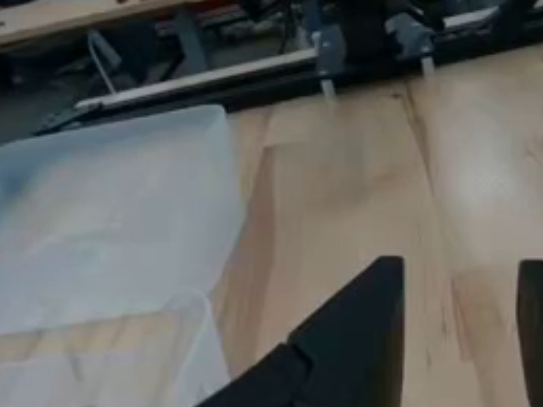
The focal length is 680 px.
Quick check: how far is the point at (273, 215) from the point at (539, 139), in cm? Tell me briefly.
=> The distance separating the point at (273, 215) and the point at (539, 139) is roughly 21.0 centimetres.
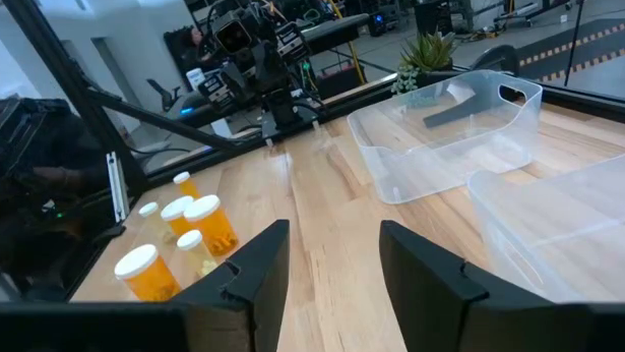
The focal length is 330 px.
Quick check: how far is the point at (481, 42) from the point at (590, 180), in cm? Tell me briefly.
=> The distance separating the point at (481, 42) and the point at (590, 180) is roughly 474.9 centimetres.
